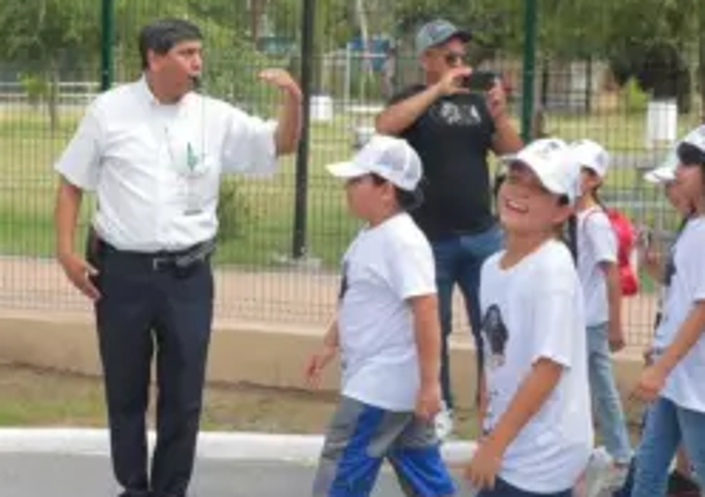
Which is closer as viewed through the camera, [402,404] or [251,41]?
[402,404]

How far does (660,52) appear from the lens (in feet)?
61.3

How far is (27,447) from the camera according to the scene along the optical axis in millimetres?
9393

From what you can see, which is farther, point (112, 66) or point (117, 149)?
point (112, 66)

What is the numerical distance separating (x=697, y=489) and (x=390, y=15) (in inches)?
207

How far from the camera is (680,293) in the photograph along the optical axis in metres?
6.97

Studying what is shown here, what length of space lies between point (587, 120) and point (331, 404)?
2691 mm

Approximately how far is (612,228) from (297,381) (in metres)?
3.62

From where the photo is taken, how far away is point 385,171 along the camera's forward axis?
264 inches

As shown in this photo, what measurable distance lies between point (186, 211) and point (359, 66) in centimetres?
553

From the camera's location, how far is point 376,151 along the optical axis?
676 cm

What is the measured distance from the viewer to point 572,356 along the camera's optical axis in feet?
18.0

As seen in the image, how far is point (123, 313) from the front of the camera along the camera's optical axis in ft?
25.0

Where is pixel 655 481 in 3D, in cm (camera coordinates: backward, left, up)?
(-703, -106, -82)

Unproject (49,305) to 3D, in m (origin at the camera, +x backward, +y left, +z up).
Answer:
(-13.32, 2.07, -0.39)

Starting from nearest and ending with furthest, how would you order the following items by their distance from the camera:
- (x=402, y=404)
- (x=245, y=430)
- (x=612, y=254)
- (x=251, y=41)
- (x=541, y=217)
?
(x=541, y=217)
(x=402, y=404)
(x=612, y=254)
(x=245, y=430)
(x=251, y=41)

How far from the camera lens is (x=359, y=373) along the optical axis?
682 cm

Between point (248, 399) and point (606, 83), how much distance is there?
3.71 meters

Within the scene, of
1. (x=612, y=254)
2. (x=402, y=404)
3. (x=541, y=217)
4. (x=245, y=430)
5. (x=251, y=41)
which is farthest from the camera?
(x=251, y=41)

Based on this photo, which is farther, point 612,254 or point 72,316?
point 72,316

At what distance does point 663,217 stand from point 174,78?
19.5 feet

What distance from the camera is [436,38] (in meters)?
9.42

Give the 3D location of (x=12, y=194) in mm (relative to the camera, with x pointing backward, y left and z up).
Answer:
(-13554, 2370, 377)
